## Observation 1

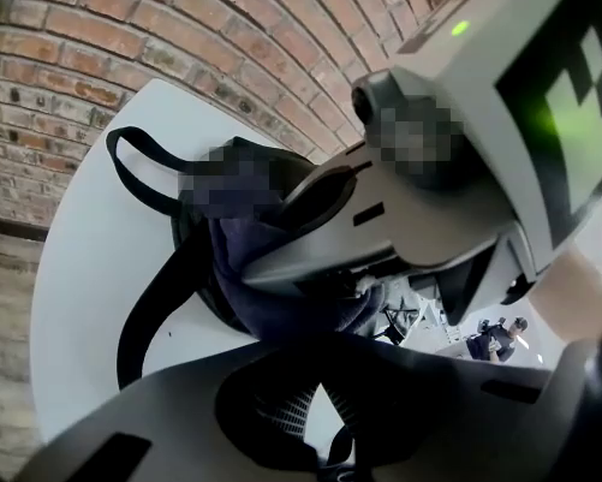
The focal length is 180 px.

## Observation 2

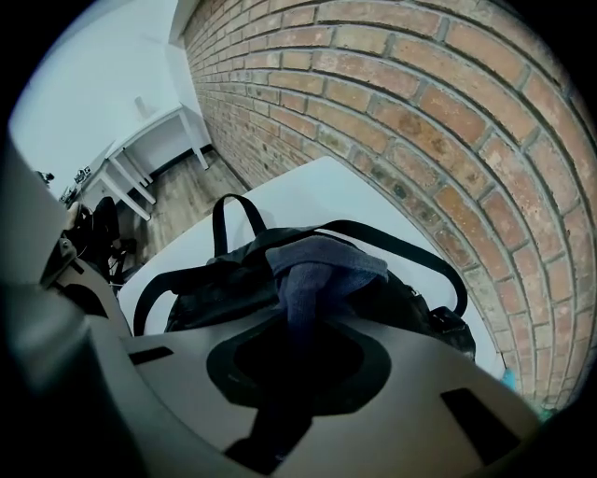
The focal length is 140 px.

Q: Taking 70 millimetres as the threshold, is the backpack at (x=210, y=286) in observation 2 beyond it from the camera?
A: Yep
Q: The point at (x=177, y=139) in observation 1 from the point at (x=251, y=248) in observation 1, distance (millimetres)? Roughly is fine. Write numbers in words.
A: Two hundred thirty-eight millimetres
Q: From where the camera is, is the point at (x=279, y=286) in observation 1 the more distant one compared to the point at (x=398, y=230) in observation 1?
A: Yep
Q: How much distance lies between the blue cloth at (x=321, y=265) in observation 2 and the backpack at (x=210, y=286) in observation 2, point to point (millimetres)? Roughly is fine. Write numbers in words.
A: One hundred thirty-four millimetres
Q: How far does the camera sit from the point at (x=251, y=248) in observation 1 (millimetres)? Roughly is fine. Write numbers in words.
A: One hundred twenty-two millimetres
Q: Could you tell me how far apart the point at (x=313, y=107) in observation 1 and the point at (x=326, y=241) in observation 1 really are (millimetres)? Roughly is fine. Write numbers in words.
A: Four hundred sixty-three millimetres
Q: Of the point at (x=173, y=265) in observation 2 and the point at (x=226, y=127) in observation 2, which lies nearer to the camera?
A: The point at (x=173, y=265) in observation 2
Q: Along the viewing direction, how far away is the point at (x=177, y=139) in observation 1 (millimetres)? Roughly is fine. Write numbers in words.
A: Two hundred twenty-four millimetres
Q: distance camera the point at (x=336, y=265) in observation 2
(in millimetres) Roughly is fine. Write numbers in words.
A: One hundred twelve millimetres
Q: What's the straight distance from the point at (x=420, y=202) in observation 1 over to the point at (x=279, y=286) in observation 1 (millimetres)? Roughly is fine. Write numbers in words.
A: Eighty-seven millimetres
